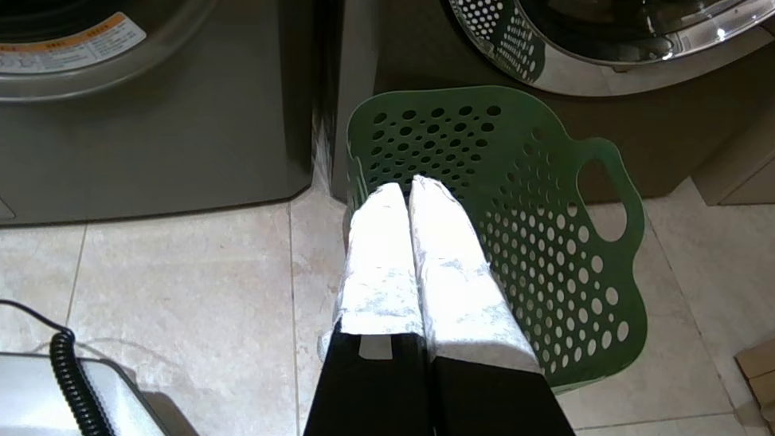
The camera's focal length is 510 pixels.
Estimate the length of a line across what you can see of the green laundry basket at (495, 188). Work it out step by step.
Physical size ≈ 39.3 cm
Endpoints: (388, 93), (646, 322)
Size in the image = √((646 - 388)² + (322 - 93)²) = 345 px
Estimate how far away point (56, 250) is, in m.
0.849
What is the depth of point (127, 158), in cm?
75.0
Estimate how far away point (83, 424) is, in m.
0.470
